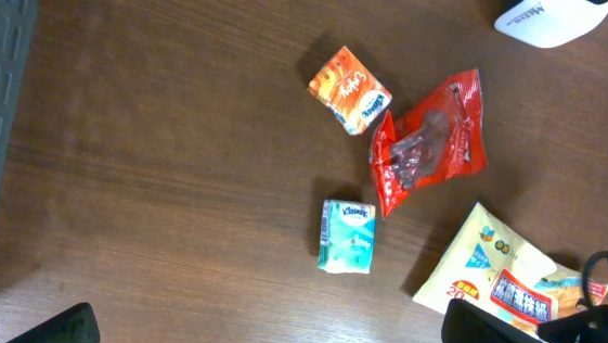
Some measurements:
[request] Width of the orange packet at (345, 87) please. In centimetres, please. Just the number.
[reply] 5.2
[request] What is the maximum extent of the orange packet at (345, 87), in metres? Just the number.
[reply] 0.073
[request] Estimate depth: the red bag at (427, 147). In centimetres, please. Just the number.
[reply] 36.3
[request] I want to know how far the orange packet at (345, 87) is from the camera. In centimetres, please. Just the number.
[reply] 35.1
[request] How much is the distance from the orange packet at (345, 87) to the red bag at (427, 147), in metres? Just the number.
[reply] 0.106
